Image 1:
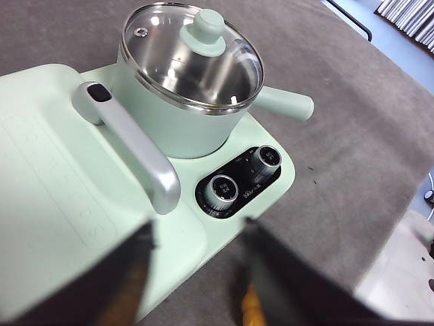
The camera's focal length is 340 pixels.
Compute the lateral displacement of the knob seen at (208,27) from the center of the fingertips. right: 0.008 m
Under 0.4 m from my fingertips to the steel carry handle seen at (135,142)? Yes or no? yes
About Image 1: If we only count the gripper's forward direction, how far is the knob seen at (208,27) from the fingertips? 0.240 m
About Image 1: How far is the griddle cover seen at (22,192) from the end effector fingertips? 0.206 m
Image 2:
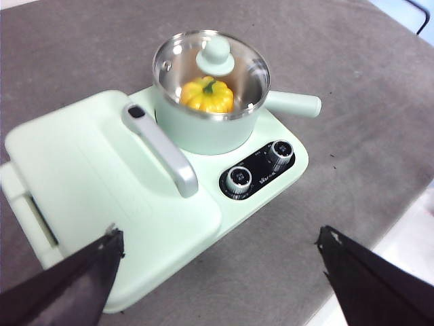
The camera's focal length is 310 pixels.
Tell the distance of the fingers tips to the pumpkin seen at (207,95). 0.333 m
